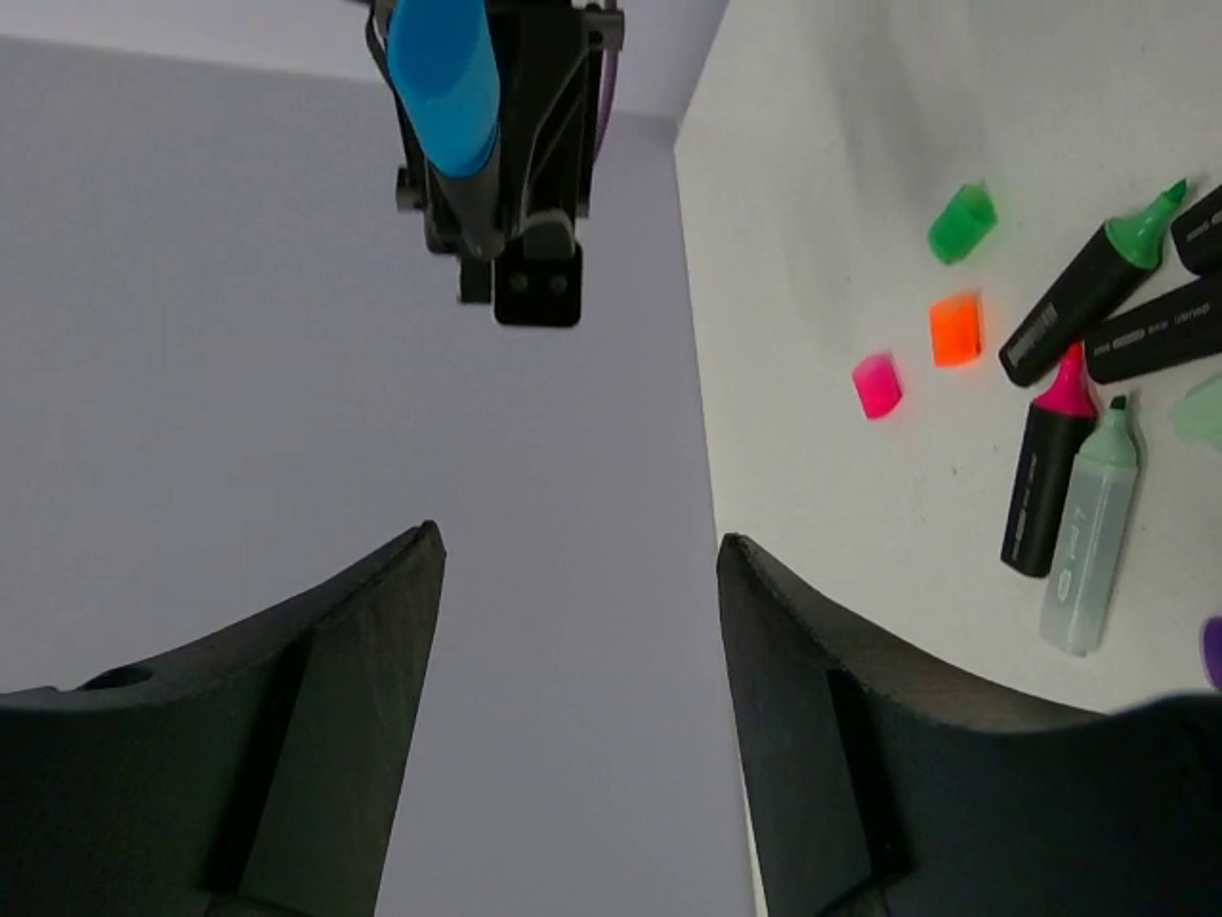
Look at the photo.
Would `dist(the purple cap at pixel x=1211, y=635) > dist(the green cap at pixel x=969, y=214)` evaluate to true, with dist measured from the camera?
no
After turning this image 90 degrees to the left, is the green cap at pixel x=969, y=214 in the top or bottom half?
top
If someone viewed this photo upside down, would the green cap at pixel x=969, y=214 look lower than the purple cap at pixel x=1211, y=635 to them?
yes
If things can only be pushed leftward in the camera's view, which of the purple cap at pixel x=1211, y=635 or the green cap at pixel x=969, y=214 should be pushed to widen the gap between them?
the green cap
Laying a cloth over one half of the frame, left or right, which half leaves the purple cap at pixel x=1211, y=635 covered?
right
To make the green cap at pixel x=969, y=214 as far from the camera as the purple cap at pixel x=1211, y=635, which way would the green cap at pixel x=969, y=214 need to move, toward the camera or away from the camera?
toward the camera
